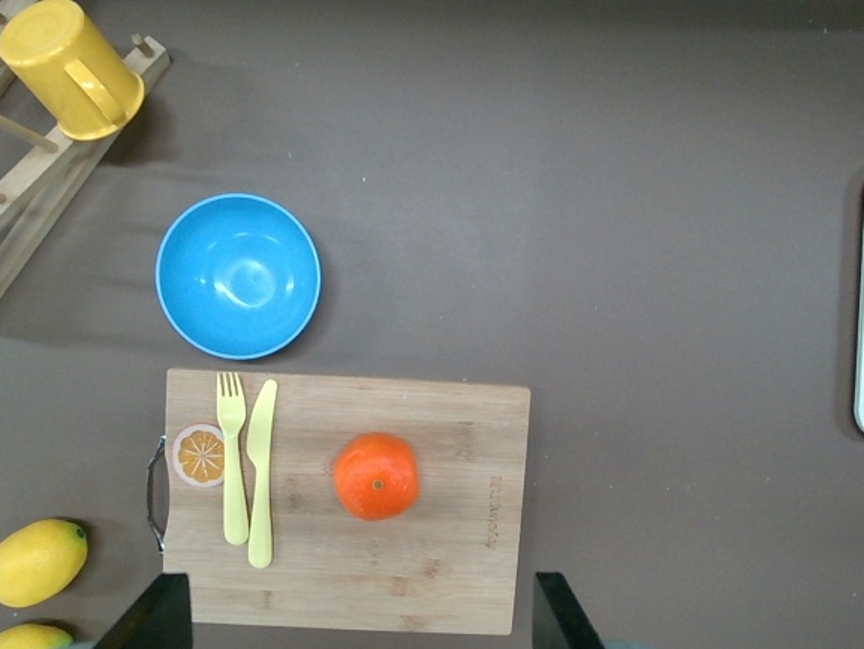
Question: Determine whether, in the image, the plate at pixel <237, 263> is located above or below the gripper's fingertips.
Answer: In the image, the plate at pixel <237, 263> is above the gripper's fingertips.

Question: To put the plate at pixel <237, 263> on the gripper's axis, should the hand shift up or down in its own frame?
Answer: Move the gripper up.

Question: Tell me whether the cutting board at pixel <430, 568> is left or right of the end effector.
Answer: Right, as far as I can tell.

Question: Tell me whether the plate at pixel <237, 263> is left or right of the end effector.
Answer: Left, as far as I can tell.

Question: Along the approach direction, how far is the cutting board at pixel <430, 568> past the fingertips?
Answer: 36.2 cm forward.

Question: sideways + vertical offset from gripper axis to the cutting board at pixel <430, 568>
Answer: Shift 3.8 cm right and 15.8 cm down.

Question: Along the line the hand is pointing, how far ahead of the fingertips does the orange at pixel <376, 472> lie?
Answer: 30.4 cm more.

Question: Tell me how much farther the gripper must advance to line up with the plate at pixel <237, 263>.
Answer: About 35.5 cm along the axis.

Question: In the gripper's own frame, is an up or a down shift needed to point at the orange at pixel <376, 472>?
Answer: Move down.

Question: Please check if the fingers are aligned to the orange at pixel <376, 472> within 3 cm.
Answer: No.

